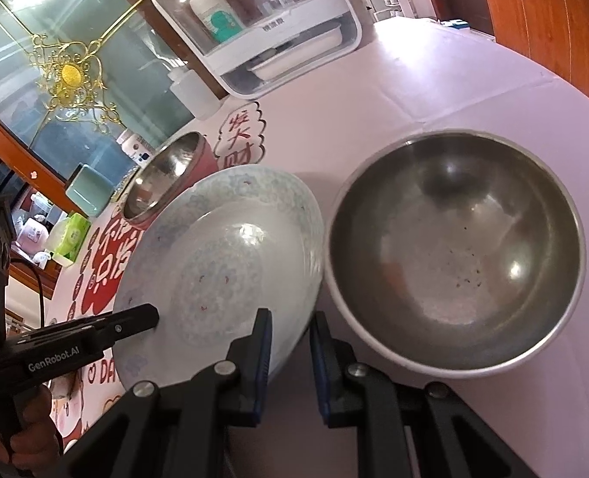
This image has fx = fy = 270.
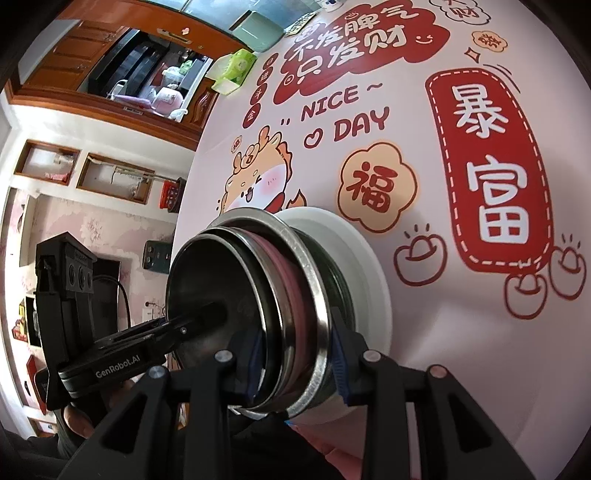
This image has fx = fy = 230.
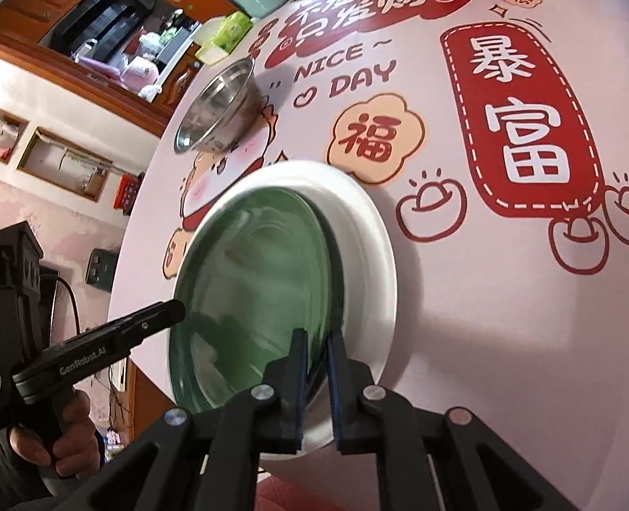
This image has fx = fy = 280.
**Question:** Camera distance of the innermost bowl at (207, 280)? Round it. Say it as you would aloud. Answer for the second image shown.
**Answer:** seventeen centimetres

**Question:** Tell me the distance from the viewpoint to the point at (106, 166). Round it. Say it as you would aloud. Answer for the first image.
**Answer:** sixty-one centimetres

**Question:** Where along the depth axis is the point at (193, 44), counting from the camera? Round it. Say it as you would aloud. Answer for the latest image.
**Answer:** one hundred twenty-eight centimetres

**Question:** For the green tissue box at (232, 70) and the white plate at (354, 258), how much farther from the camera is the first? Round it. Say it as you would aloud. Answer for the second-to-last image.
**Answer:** twenty-seven centimetres

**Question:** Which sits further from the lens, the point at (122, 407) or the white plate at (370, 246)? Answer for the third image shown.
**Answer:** the point at (122, 407)

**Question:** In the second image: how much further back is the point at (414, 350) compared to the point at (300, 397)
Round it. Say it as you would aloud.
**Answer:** four centimetres

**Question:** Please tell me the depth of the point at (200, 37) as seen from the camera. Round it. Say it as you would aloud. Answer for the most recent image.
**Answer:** forty-eight centimetres

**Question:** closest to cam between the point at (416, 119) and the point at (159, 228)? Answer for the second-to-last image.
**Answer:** the point at (416, 119)

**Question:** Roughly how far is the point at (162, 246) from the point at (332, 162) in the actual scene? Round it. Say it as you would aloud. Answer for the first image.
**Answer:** sixteen centimetres

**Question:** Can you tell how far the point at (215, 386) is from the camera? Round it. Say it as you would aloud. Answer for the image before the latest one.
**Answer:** six centimetres

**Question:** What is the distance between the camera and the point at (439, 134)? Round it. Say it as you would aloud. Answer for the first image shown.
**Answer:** eleven centimetres

